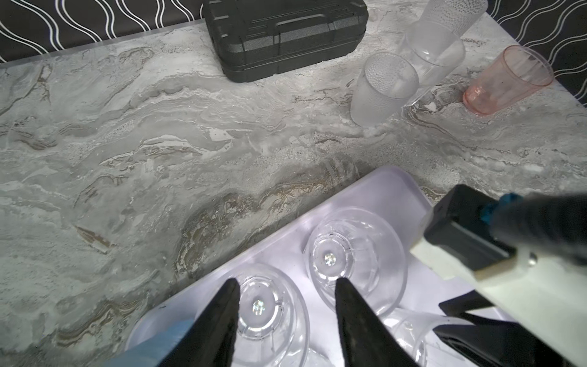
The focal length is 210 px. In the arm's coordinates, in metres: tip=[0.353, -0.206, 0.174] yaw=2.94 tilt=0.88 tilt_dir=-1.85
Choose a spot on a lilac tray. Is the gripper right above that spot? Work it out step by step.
Lilac tray: pixel (388, 193)
Going straight down, the gripper lands at: (275, 276)
Gap right in the picture ≈ 0.154 m
Gap up in the picture ≈ 0.098 m
Picture right, in the arm's axes = (cos(yaw), sin(yaw)) = (cos(2.94), sin(2.94)) = (-0.980, 0.200)
Picture up, in the arm's axes = (-sin(yaw), cos(yaw)) = (-0.200, -0.980)
Move = gap right · picture right + gap up · picture up = 0.154 · (-0.980, 0.200) + 0.098 · (-0.200, -0.980) = (-0.171, -0.065) m
Target = tip + move = (0.353, -0.206) + (-0.171, -0.065) = (0.182, -0.271) m
Length of the move = √((-0.171)² + (-0.065)²) = 0.183 m
Lined up (within 0.02 m)? 0.183 ≥ 0.02, so no
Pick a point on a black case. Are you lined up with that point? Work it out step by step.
Black case: pixel (270, 37)
Going straight down, the gripper lands at: (275, 276)
Gap right in the picture ≈ -0.018 m
Gap up in the picture ≈ 0.283 m
Picture right, in the arm's axes = (cos(yaw), sin(yaw)) = (cos(2.94), sin(2.94)) = (-0.980, 0.200)
Picture up, in the arm's axes = (-sin(yaw), cos(yaw)) = (-0.200, -0.980)
Move = gap right · picture right + gap up · picture up = -0.018 · (-0.980, 0.200) + 0.283 · (-0.200, -0.980) = (-0.039, -0.281) m
Target = tip + move = (0.353, -0.206) + (-0.039, -0.281) = (0.314, -0.487) m
Length of the move = √((-0.039)² + (-0.281)²) = 0.284 m
Lined up (within 0.02 m)? 0.284 ≥ 0.02, so no
